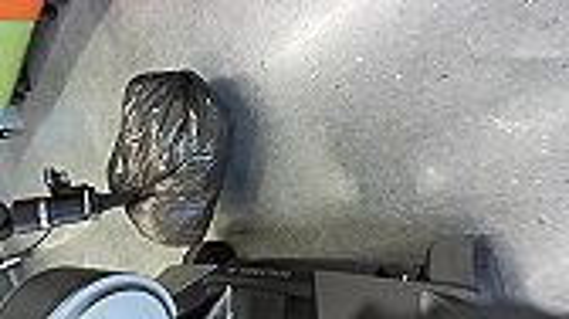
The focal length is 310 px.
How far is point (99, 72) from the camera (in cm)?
100.2
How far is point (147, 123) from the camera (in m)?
0.554
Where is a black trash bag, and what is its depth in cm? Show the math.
Pixel: (167, 164)
Edges: (156, 238), (180, 73)
Size in pixels = √((180 − 156)² + (238 − 73)²) = 167 px
Physical size ≈ 33.3 cm
Depth = focal length × physical size ÷ size in pixels = 310 × 33.3 ÷ 167 = 61.8 cm
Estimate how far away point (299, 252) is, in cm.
68.3
